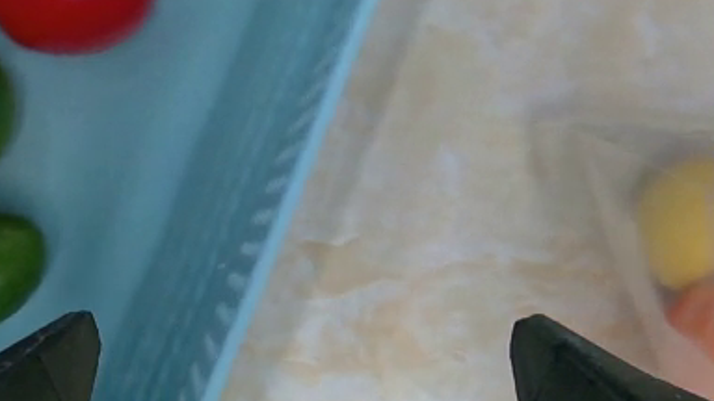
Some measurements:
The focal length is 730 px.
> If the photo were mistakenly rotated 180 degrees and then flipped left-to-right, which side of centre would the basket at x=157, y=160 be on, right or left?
left
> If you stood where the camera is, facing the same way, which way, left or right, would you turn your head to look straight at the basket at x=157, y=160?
left
